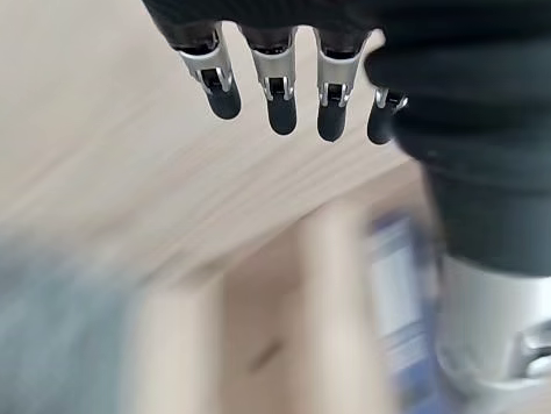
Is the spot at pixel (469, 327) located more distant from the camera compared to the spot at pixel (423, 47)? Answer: yes
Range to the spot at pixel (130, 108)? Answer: 39.2 cm
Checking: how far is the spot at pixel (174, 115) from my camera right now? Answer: 38.9 cm
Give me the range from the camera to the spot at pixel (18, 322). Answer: 54.4 cm
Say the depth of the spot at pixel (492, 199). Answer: 7.4 cm
